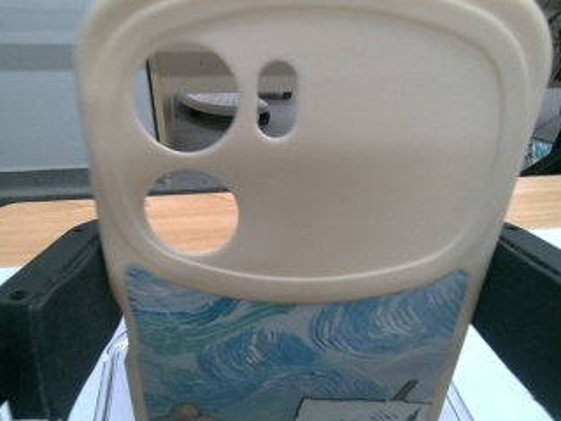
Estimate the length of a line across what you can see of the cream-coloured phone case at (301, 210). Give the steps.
Real size ≈ 7.9 cm
Edges: (99, 210), (505, 210)
Size in pixels = 505 - 99 = 406 px
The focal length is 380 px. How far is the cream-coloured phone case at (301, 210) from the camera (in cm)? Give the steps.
Distance = focal length × real size / size in pixels = 380 × 7.9 / 406 = 7.4 cm
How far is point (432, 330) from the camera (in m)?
0.082
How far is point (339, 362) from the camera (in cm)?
8.5
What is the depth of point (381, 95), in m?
0.065
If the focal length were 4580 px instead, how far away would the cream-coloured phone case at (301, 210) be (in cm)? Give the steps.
Distance = focal length × real size / size in pixels = 4580 × 7.9 / 406 = 89.1 cm
